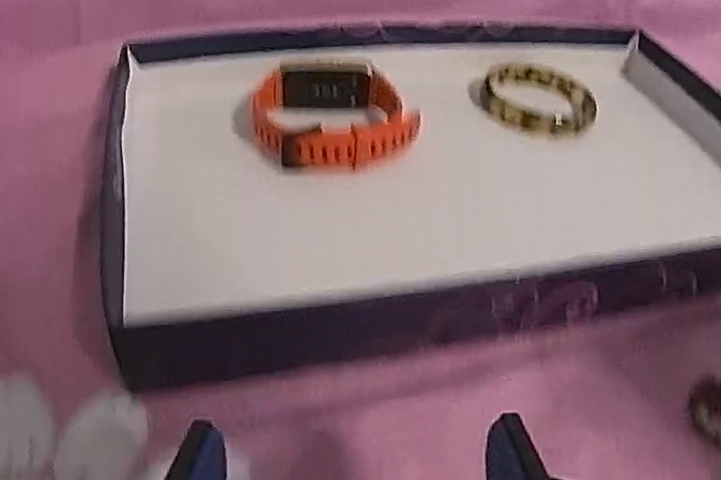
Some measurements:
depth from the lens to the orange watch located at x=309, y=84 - 29.5 centimetres
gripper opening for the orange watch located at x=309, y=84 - 7.1 centimetres
